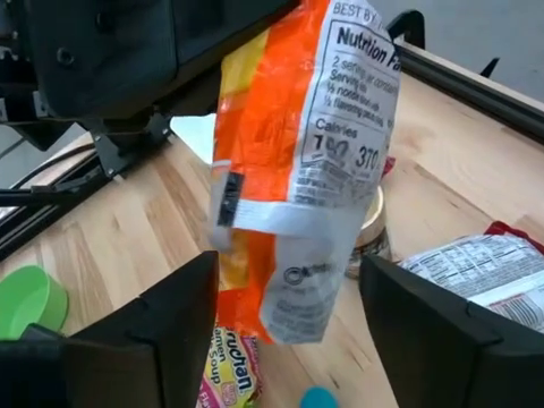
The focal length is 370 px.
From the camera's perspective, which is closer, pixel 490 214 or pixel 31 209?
pixel 490 214

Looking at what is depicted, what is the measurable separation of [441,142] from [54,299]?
1.664 feet

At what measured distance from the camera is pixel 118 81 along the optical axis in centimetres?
11.1

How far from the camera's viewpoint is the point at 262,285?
0.103 meters

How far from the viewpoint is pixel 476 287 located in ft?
0.930

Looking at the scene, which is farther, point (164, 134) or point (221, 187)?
point (164, 134)

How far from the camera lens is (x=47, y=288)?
496 millimetres

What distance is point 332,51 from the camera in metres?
0.088

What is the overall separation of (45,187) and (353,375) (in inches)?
20.65

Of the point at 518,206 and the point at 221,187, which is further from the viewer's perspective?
the point at 518,206

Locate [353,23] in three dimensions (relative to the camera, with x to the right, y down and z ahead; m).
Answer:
(0.019, -0.042, 0.087)

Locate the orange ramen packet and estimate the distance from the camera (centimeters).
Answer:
(297, 170), 9.3 centimeters

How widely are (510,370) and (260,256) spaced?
61 mm

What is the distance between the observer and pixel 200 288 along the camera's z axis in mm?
82

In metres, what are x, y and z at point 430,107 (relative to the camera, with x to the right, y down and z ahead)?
(0.194, -0.119, 0.460)

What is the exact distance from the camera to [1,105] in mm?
156

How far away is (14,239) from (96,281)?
0.210m

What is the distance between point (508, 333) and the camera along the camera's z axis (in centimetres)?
6.2
